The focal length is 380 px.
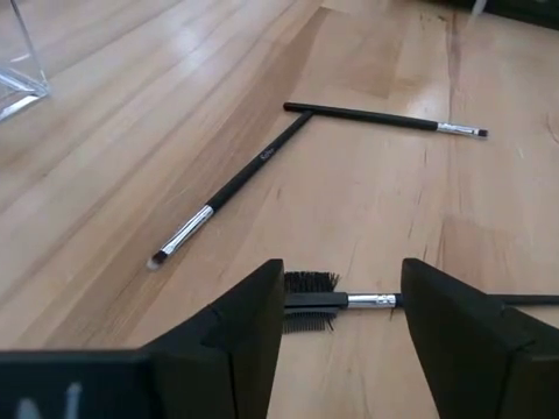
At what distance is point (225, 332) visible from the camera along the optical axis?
6.6 cm

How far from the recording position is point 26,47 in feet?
0.90

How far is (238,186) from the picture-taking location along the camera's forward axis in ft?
0.65

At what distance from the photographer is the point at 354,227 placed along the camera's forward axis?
0.618 ft

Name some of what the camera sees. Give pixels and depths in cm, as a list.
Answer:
- slim black comb-tipped brush (549, 300): 16.4 cm

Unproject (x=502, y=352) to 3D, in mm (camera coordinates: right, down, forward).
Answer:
(36, 23, 57)

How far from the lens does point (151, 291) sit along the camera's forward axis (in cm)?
15.7

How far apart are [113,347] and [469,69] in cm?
34.3

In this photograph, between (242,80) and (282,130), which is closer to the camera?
(282,130)

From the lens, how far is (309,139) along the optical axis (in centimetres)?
23.4

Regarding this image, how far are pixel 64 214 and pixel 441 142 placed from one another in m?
0.22

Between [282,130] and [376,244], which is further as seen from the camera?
[282,130]

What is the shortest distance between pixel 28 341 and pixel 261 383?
0.10 metres

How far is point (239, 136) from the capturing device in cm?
23.0

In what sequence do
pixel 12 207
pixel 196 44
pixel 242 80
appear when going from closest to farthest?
pixel 12 207, pixel 242 80, pixel 196 44

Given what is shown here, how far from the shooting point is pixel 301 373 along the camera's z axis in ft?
0.45

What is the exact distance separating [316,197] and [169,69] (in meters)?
0.15

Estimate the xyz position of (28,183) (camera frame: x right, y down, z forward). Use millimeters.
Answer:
(-121, -13, 192)
